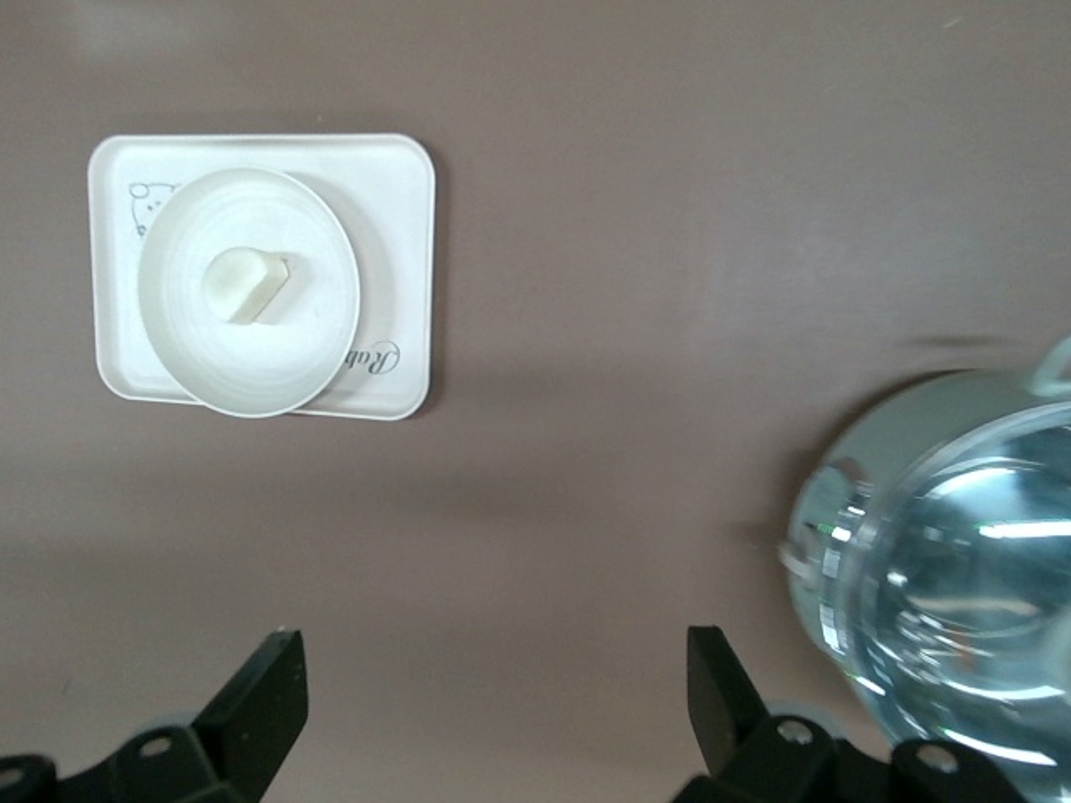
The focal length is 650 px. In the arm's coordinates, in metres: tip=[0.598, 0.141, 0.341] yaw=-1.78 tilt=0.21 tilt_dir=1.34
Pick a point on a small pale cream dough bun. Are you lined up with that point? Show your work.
Small pale cream dough bun: pixel (243, 276)
Spot straight below the gripper: (614, 433)
Error right in the image ≈ -0.277 m
Error up in the image ≈ 0.122 m
Image right, in the arm's axes = (cos(yaw), sin(yaw)) = (cos(-1.78), sin(-1.78)) = (-0.208, -0.978)
Image up, in the arm's axes = (-sin(yaw), cos(yaw)) = (0.978, -0.208)
Move = error right · image right + error up · image up = -0.277 · (-0.208, -0.978) + 0.122 · (0.978, -0.208) = (0.177, 0.246) m
Goal = tip + move = (0.598, 0.141) + (0.177, 0.246) = (0.775, 0.387) m
Distance to move = √(0.177² + 0.246²) = 0.303 m
Lined up (within 0.02 m)? 0.303 ≥ 0.02, so no
